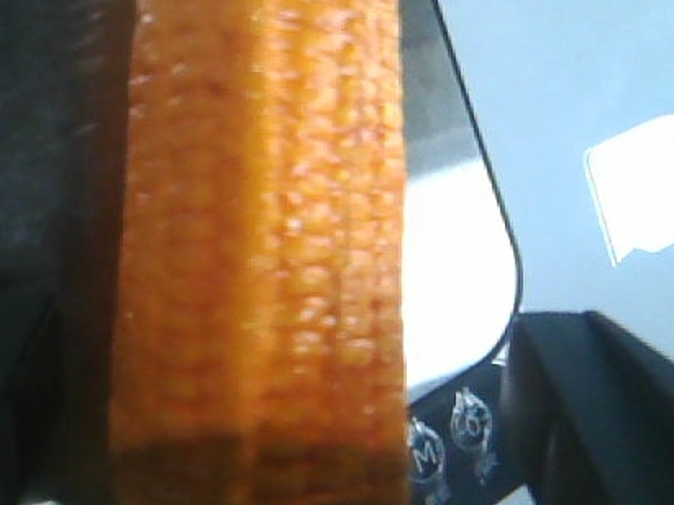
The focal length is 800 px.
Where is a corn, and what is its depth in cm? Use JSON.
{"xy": [258, 391], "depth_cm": 10.1}
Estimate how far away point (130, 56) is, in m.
0.14
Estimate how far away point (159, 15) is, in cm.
11.1
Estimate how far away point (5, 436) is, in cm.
8.7
